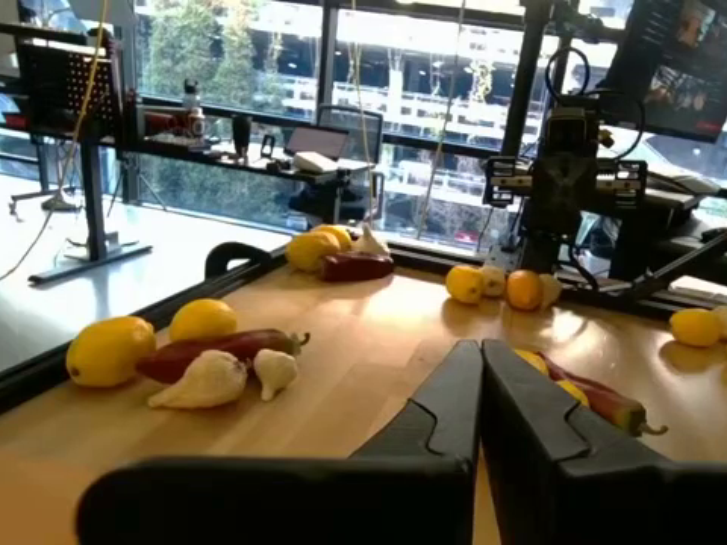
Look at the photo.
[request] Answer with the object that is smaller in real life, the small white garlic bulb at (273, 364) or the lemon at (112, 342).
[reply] The small white garlic bulb
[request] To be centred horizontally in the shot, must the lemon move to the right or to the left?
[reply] Right
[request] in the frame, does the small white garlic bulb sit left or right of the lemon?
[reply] Right
